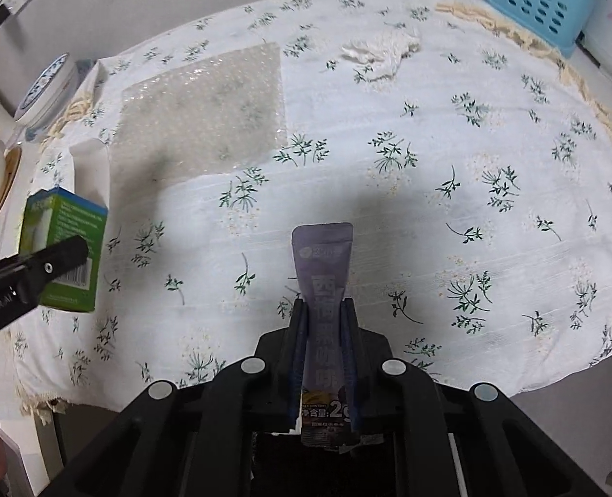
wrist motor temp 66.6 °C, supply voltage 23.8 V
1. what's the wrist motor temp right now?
The wrist motor is at 66.6 °C.
2. how far away is the spot at pixel (145, 135) from the camera in this shot
Use cm. Tell me briefly.
29.8 cm or so.
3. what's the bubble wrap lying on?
the flowered tablecloth
4. Which is at less depth: the spot at pixel (290, 164) or the purple sachet at pixel (323, 289)? Tell me briefly.
The nearer one is the purple sachet at pixel (323, 289).
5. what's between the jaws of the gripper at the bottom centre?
a purple sachet
6. What's the distance from my viewpoint to the spot at pixel (233, 257), in cm? Tell me briefly.
Approximately 23.2 cm.
7. Range to the crumpled tissue at pixel (380, 49), in cm? Tell me briefly.
Somewhere near 25.6 cm.
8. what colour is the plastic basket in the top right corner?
The basket is light blue.
